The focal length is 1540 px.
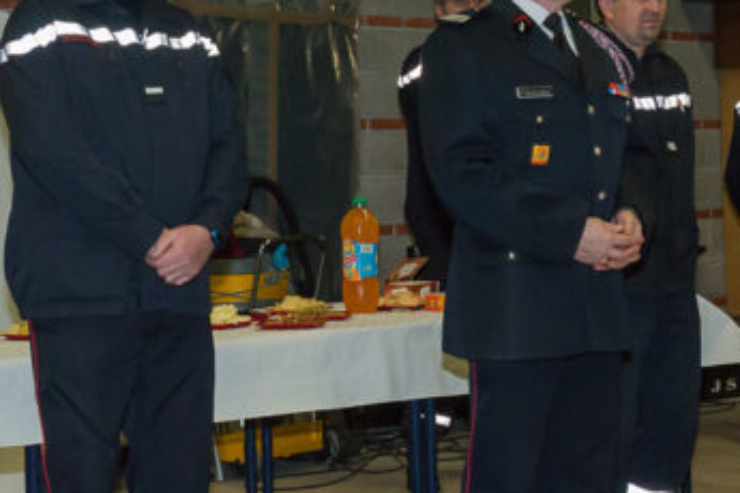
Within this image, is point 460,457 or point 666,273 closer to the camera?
point 666,273

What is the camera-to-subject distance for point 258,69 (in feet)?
20.6

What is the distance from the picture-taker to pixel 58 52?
317 centimetres

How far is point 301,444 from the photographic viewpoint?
20.2ft

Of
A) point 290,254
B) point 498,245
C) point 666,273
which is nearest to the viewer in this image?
point 498,245

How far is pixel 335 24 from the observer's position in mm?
6538

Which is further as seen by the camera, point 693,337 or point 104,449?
point 693,337

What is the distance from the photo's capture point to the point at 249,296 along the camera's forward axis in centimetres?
470

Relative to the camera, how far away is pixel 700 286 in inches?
332

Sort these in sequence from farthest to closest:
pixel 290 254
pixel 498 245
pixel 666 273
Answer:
pixel 290 254
pixel 666 273
pixel 498 245

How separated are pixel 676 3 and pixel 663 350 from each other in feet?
15.8

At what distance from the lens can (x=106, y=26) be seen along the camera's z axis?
3.23 m

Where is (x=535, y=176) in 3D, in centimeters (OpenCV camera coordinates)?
(32, -13, 296)

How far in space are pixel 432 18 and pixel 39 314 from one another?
4.53 meters

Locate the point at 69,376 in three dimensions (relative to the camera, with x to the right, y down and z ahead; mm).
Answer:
(-603, 260, 3103)

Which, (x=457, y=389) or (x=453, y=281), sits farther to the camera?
(x=457, y=389)

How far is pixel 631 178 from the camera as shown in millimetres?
3188

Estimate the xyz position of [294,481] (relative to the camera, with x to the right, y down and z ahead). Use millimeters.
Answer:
(-289, 904, 5965)

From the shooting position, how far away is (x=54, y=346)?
3.11m

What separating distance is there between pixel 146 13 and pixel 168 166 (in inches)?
13.8

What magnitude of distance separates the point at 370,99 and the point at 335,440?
1.73 metres

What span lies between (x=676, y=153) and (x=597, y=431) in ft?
3.61

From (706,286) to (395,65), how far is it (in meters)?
2.40
